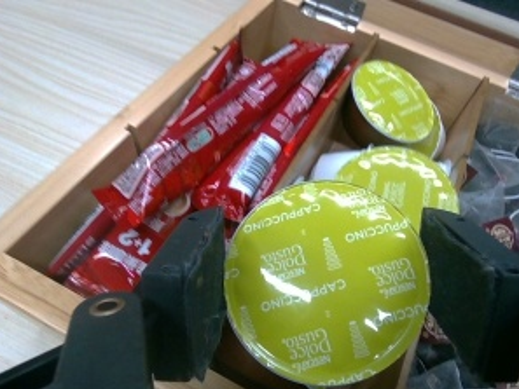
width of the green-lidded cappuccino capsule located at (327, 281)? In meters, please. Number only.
0.044
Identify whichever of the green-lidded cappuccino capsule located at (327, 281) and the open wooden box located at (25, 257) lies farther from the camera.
open wooden box
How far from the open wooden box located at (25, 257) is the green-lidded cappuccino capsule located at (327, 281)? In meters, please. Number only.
0.117
